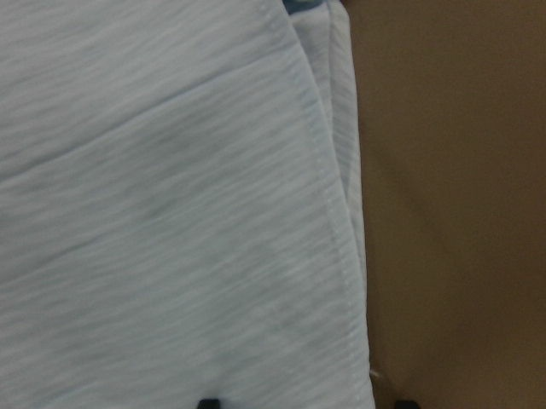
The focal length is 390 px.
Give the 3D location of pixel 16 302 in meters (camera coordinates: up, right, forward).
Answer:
(-0.035, -0.090, 0.138)

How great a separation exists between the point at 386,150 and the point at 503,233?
0.054 metres

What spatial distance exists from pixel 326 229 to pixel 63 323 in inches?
3.86

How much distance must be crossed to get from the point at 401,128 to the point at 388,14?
0.045m

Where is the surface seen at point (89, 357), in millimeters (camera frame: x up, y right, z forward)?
(-54, -64, 137)

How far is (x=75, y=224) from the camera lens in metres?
0.140

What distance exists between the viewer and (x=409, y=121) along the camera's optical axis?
0.149m

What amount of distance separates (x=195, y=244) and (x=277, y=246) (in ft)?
0.096

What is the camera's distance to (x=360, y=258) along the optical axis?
0.145m

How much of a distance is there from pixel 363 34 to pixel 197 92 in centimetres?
6.7

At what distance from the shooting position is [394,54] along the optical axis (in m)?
0.151

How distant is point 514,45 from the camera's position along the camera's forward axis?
152 millimetres

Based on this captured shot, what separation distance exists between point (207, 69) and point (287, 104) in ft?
0.103

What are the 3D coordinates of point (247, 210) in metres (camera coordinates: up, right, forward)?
(-0.003, -0.009, 0.141)

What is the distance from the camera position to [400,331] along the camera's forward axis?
0.145m

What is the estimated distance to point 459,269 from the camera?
0.481 feet

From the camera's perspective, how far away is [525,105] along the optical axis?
151 mm

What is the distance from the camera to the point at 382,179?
5.82 inches
